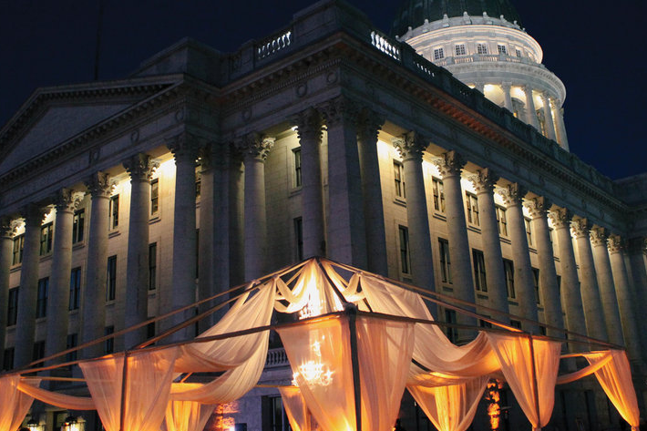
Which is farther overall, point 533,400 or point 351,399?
point 533,400

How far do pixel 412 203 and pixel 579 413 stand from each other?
596 inches

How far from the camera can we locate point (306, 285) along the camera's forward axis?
16373mm

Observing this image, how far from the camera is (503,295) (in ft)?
115

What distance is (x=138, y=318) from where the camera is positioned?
3118 centimetres

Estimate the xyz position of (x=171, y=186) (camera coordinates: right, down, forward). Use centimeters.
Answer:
(-731, -142, 3526)

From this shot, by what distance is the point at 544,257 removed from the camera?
4048 centimetres

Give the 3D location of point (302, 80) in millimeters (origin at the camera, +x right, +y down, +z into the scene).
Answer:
(-839, -5533, 29756)

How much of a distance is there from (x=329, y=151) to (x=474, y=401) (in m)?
12.2

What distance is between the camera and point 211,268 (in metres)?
30.5

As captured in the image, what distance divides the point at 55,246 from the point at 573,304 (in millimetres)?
28846

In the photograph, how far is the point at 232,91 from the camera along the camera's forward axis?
31773 millimetres

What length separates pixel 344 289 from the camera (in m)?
16.3

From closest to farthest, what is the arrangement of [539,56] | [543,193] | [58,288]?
[58,288] → [543,193] → [539,56]

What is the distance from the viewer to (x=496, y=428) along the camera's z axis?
3003 centimetres

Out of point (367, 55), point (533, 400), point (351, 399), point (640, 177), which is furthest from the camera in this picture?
point (640, 177)

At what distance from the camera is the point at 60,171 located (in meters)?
38.4

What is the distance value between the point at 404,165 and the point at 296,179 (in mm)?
5167

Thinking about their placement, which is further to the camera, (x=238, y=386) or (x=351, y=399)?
(x=238, y=386)

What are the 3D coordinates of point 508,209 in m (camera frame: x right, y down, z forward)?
(10.15, -0.36, 40.12)

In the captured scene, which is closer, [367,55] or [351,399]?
[351,399]

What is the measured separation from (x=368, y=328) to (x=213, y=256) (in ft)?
66.0

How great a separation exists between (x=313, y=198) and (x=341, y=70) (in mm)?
5173
